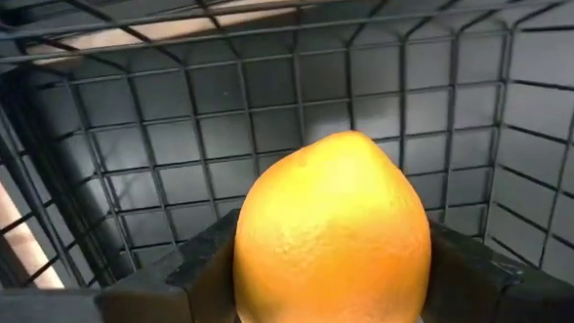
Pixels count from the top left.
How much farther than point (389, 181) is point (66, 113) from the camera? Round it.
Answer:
4 inches
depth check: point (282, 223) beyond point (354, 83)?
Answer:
Nope
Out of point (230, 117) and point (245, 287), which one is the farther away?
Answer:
Point (230, 117)
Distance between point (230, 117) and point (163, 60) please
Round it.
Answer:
2 inches
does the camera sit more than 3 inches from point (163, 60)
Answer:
Yep
